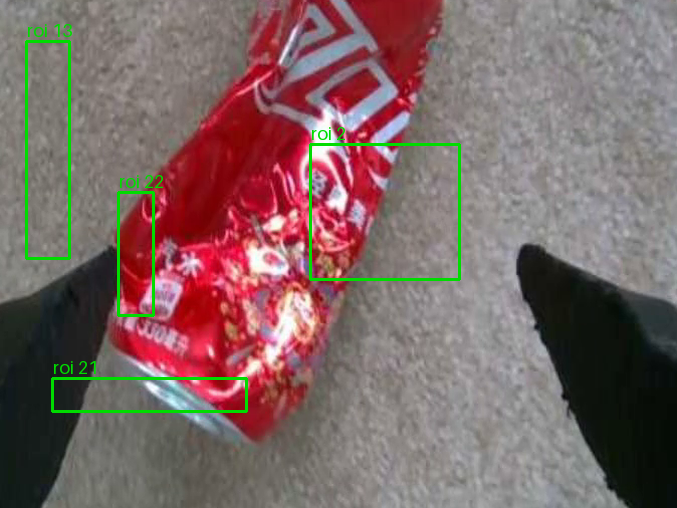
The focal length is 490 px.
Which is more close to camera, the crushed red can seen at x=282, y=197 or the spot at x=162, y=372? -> spot at x=162, y=372
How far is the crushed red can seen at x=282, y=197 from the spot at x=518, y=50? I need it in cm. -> 11.6
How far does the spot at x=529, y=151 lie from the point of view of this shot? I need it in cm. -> 21.4
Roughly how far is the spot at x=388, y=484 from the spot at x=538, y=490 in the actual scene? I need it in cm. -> 6.5
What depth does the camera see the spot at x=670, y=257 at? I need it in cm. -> 22.2
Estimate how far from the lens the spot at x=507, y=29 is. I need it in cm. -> 21.2
